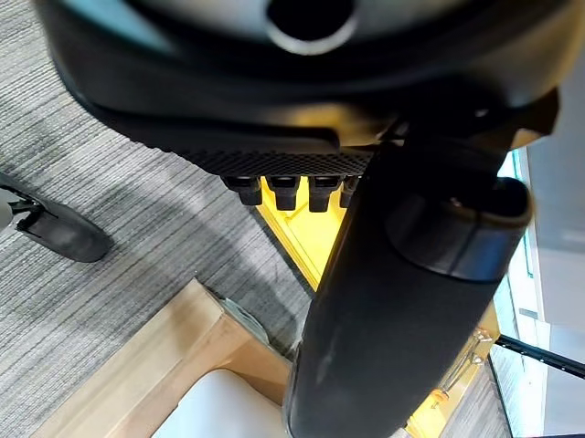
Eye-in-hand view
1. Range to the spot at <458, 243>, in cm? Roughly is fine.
Depth: 6 centimeters.
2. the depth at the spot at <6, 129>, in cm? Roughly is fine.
The spot at <6, 129> sits about 42 centimeters away.
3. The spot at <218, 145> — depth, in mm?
It's 64 millimeters away.
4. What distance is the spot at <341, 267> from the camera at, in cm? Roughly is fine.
It's 7 centimeters away.
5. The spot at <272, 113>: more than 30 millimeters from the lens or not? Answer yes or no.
Yes
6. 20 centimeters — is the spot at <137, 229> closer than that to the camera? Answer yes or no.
No
